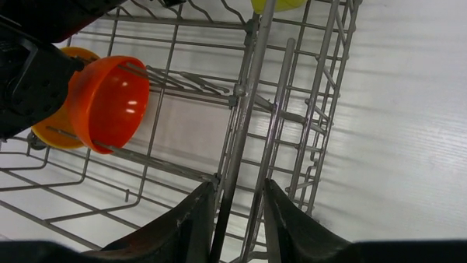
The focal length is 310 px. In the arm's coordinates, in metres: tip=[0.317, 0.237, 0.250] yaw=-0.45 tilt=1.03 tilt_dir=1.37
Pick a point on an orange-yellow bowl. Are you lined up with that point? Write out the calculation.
Orange-yellow bowl: at (48, 135)
Where the gripper would land if lowered straight down: (239, 186)
Gap right in the image ≈ -0.291 m
Gap up in the image ≈ 0.056 m
Image right, in the arm's axes = (cos(yaw), sin(yaw)) = (cos(-0.45), sin(-0.45)) = (0.900, -0.435)
Image up, in the arm's axes = (-sin(yaw), cos(yaw)) = (0.435, 0.900)
Move = gap right × image right + gap up × image up = -0.291 × (0.900, -0.435) + 0.056 × (0.435, 0.900) = (-0.238, 0.177) m
New position = tip + move = (0.317, 0.237) + (-0.238, 0.177) = (0.079, 0.414) m
Distance to move = √((-0.238)² + 0.177²) = 0.297 m
Lined up (within 0.02 m)? 0.297 ≥ 0.02, so no
